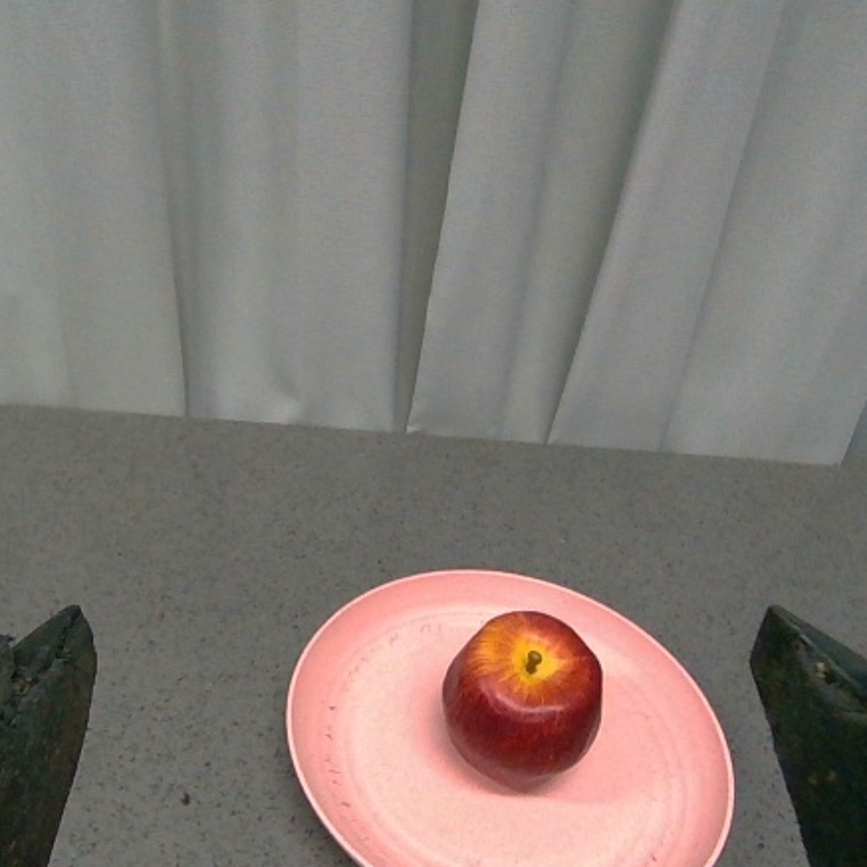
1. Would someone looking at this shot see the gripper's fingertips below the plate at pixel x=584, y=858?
no
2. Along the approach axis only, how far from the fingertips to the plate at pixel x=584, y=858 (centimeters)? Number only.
15.8
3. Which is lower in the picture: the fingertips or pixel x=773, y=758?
pixel x=773, y=758
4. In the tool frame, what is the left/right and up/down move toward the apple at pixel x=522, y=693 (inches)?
2.9 to the right, 7.9 down
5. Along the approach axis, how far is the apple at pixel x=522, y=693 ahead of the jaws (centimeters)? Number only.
19.3
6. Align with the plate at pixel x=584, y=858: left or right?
right
